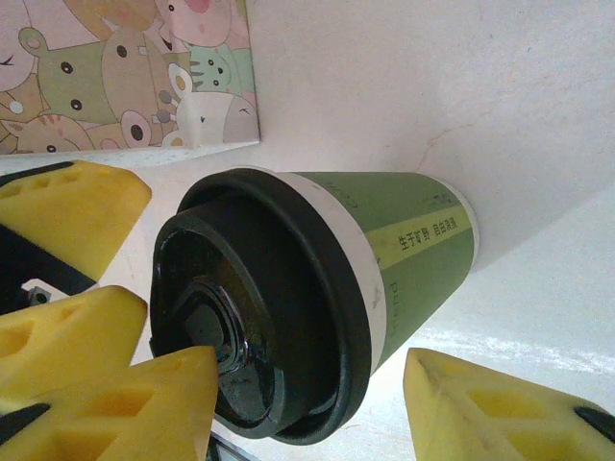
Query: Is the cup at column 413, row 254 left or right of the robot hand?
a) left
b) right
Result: b
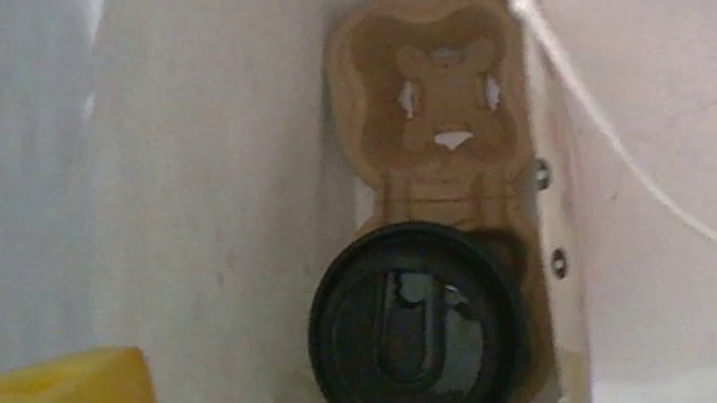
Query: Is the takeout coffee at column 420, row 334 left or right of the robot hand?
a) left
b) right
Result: a
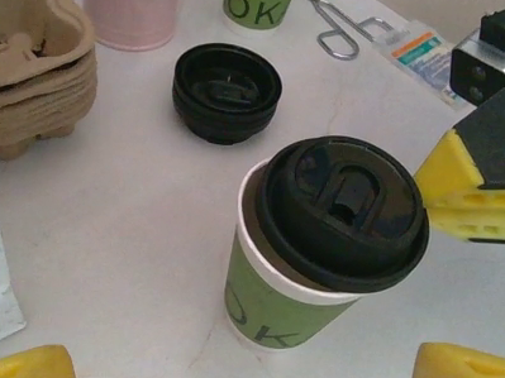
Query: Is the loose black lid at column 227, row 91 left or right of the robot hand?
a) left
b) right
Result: a
